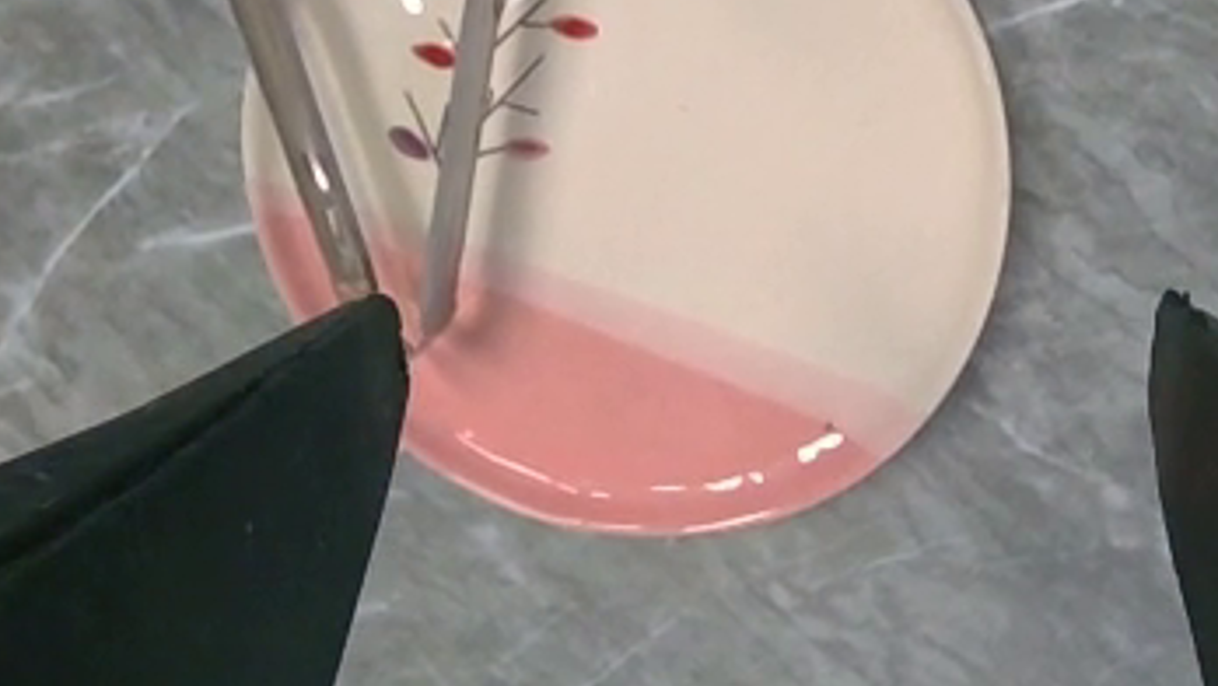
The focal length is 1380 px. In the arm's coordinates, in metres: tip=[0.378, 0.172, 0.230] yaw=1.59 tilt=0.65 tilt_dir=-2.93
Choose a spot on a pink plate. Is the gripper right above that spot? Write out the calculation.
Pink plate: pixel (757, 134)
Where the gripper would land: (922, 41)
Offset right in the picture ≈ -0.043 m
Offset up in the picture ≈ -0.026 m
Picture right, in the arm's axes = (cos(yaw), sin(yaw)) = (cos(1.59), sin(1.59)) = (-0.019, 1.000)
Picture up, in the arm's axes = (-sin(yaw), cos(yaw)) = (-1.000, -0.019)
Move = offset right · picture right + offset up · picture up = -0.043 · (-0.019, 1.000) + (-0.026) · (-1.000, -0.019) = (0.027, -0.043) m
Goal = tip + move = (0.378, 0.172) + (0.027, -0.043) = (0.405, 0.129) m
Distance to move = √(0.027² + (-0.043)²) = 0.051 m
Lined up (within 0.02 m)? 0.051 ≥ 0.02, so no
